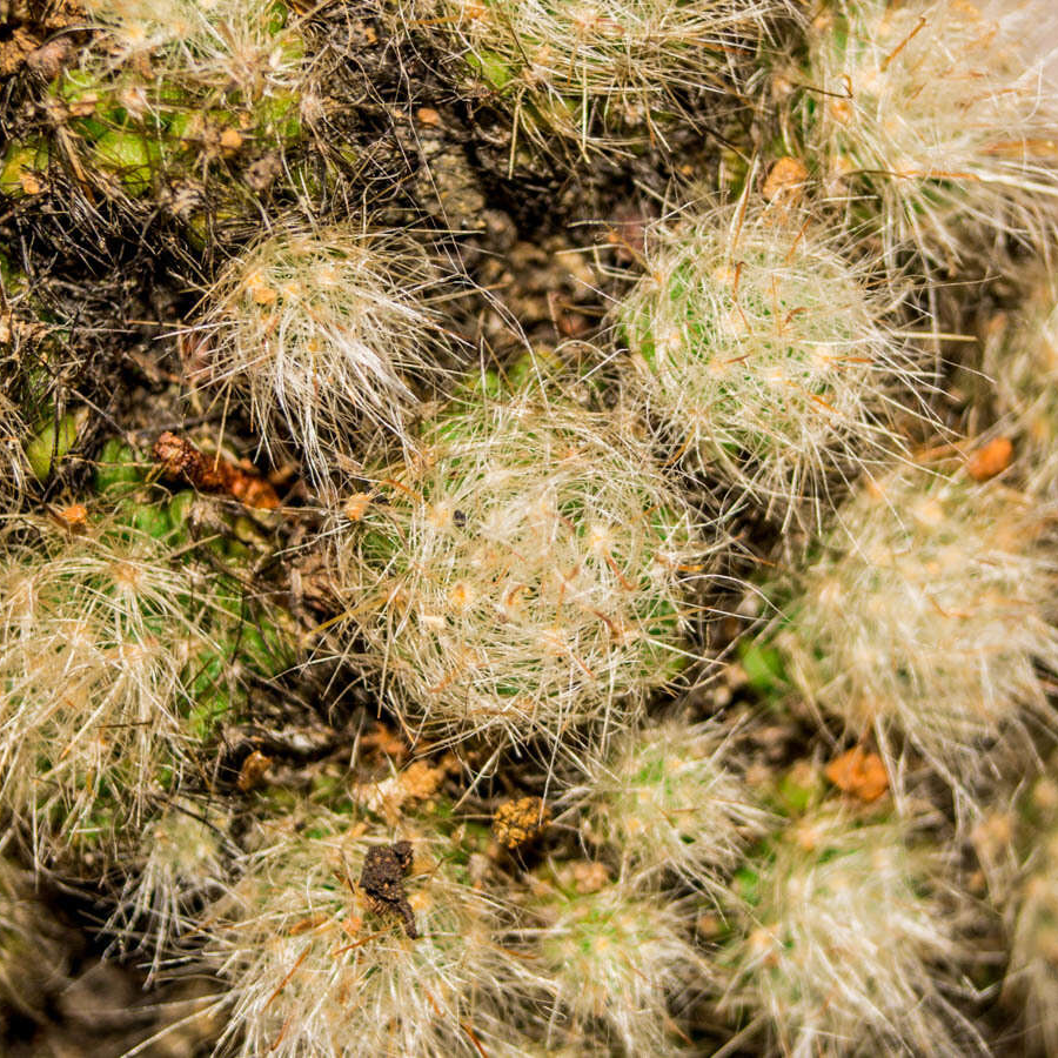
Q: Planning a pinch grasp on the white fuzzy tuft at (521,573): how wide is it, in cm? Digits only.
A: 3.5
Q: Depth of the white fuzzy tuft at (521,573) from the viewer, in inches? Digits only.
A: 3.8
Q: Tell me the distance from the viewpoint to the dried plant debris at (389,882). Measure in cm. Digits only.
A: 10.1
